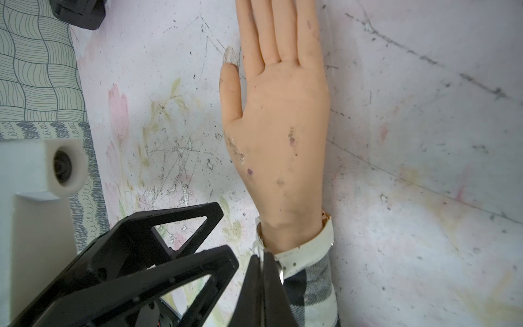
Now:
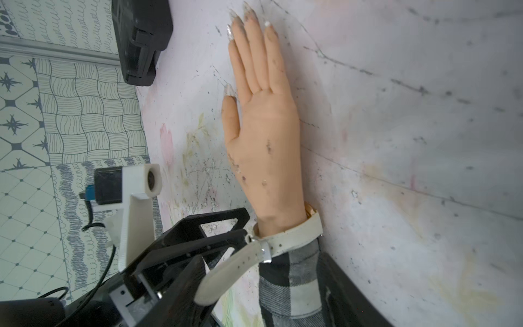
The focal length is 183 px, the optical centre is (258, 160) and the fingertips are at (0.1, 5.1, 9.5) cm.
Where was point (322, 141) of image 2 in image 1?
[351, 134]
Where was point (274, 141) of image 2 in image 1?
[299, 130]
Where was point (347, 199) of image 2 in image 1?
[373, 203]
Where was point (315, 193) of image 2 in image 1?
[332, 193]
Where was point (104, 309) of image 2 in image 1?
out of view
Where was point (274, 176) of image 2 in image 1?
[296, 174]
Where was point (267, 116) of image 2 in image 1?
[291, 96]
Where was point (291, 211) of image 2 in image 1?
[310, 220]
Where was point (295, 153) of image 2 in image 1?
[321, 147]
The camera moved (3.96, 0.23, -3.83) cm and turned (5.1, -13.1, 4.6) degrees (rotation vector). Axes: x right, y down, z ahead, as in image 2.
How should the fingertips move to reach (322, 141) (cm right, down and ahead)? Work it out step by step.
Same point in image 1: (351, 134)
Lens distortion: small
Without the rotation = (351, 134) rotated by (-5.1, 13.1, -4.6) degrees = (408, 137)
Parallax in x = 408 − 322 = 86 px
Pixels from centre = 408 − 258 = 150 px
Depth = (focal length × move right − pixels from centre × move ahead) / parallax = (183 × 3.96 − 150 × (-3.83)) / 86 = (724.68 − (-574.5)) / 86 = 1299.18 / 86 = 15.1 cm
Right of the camera = (x − centre x) × depth / focal length = (322 − 258) × 15.1 / 183 = 5.3 cm
Down from the camera = (y − centre y) × depth / focal length = (141 − 160) × 15.1 / 183 = -1.6 cm
Offset = (right, down, depth) − fingertips = (5.3, -1.6, 15.1) − (0.1, 5.1, 9.5) = (5.2, -6.7, 5.6) cm
Would the fingertips close on that exact spot? no
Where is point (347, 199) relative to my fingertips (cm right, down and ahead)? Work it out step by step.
Same point in image 1: (373, 203)
Lens distortion: small
Without the rotation = (373, 203) rotated by (-5.1, 13.1, -4.6) degrees = (452, 218)
Parallax in x = 452 − 347 = 105 px
Pixels from centre = 452 − 258 = 194 px
Depth = (focal length × move right − pixels from centre × move ahead) / parallax = (183 × 3.96 − 194 × (-3.83)) / 105 = (724.68 − (-743.02)) / 105 = 1467.7 / 105 = 14.0 cm
Right of the camera ≈ 6.8 cm
Down from the camera ≈ 2.8 cm
Offset = (right, down, depth) − fingertips = (6.8, 2.8, 14.0) − (0.1, 5.1, 9.5) = (6.7, -2.3, 4.5) cm
Would the fingertips close on that exact spot? no
